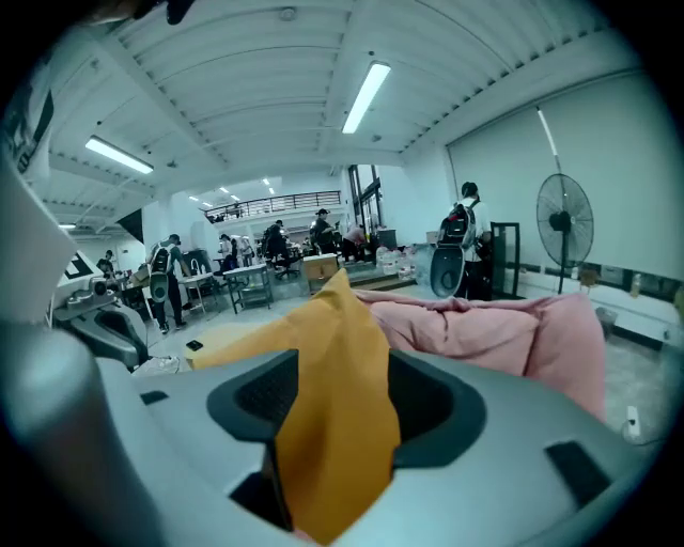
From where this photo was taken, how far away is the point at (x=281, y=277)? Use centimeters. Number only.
367.9
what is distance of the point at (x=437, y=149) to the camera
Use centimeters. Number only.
219.8
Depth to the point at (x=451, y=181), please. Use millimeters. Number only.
2286
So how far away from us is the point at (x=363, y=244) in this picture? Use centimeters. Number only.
416.9
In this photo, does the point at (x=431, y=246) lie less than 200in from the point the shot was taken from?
Yes.
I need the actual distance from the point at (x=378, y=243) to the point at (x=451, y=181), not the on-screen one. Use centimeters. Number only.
200.5
